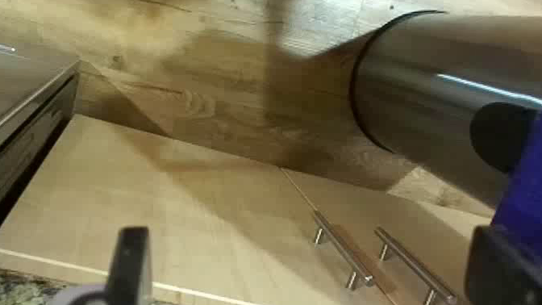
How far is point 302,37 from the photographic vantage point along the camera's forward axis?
48.47 inches

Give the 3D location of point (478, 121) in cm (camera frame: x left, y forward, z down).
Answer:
(-24.9, 75.6, -3.6)

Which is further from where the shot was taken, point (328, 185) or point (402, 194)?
point (402, 194)

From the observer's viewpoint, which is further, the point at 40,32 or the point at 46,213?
the point at 40,32

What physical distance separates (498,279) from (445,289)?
1.706 feet

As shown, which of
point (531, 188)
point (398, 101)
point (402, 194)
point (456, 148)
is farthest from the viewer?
point (402, 194)

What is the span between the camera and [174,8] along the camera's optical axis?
1.162 metres

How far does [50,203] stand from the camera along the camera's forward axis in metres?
0.602

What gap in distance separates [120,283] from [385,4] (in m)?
1.203

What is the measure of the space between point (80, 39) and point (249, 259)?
2.337 ft

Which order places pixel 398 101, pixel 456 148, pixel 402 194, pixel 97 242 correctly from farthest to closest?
pixel 402 194 > pixel 398 101 > pixel 456 148 > pixel 97 242

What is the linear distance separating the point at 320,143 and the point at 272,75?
0.182 m

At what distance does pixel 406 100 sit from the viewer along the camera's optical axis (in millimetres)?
1050

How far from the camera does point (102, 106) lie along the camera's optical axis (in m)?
1.171

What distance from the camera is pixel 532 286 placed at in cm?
13.6

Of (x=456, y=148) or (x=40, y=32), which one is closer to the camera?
(x=456, y=148)

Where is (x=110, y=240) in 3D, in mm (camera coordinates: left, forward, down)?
(154, 550, 85)

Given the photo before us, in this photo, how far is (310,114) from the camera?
1.272 m

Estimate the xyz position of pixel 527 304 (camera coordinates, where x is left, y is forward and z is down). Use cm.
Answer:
(-5.7, 13.8, 3.4)

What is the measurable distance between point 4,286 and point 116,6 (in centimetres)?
87.2

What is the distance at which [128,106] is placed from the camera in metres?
1.183

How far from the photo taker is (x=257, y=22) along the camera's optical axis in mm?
1204

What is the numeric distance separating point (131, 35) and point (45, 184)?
1.846 ft
